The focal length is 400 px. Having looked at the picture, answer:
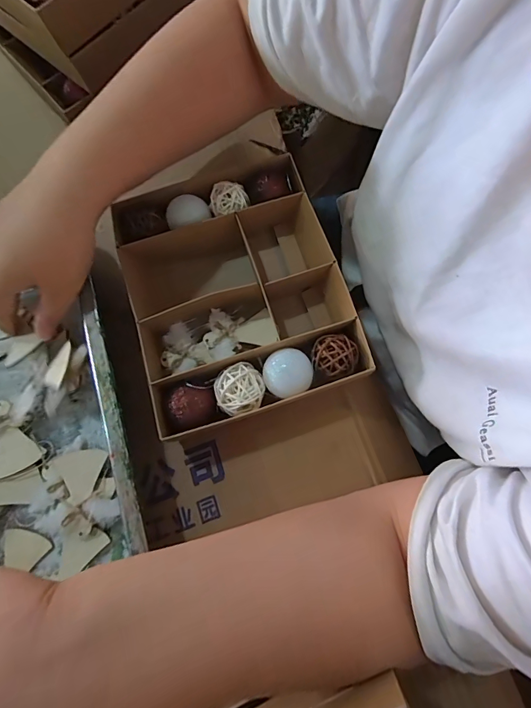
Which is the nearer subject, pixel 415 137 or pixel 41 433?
pixel 415 137

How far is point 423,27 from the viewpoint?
19.4 cm

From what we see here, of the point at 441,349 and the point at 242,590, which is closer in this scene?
the point at 242,590

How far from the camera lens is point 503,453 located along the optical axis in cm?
21.0

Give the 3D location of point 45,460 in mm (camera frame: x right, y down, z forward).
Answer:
(-169, 81, 338)

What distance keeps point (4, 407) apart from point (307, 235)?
28.6 cm

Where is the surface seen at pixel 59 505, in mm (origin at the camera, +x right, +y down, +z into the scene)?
(-148, 108, 319)

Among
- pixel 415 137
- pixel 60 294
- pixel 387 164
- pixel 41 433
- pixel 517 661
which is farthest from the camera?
pixel 41 433

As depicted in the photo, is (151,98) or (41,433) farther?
(41,433)

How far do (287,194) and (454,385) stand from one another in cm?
20.5

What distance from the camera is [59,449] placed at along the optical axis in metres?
0.343

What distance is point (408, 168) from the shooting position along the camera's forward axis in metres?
0.255

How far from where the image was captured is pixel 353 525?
25.0cm

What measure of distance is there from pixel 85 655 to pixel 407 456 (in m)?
0.239

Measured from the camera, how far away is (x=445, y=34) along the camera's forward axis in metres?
0.184

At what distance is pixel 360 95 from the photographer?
0.264 m

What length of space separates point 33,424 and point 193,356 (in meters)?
0.137

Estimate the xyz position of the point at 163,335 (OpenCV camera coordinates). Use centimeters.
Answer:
(-8.4, -1.8, 34.7)

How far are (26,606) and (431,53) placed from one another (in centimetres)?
31.8

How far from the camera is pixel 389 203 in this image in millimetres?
283

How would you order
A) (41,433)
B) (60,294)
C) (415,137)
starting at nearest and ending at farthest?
(415,137) < (60,294) < (41,433)

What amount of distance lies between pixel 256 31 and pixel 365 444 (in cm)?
31.1

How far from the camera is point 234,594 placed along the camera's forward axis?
0.712ft
